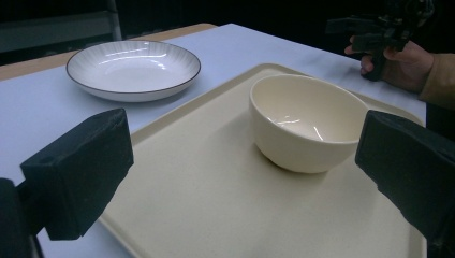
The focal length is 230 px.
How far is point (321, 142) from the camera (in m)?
0.179
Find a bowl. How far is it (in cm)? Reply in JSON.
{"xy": [308, 114], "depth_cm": 28.2}
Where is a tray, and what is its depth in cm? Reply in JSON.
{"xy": [207, 202], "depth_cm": 19.8}
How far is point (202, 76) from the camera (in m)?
0.389
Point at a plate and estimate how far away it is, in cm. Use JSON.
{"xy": [128, 71], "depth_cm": 36.6}
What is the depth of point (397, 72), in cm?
42.9
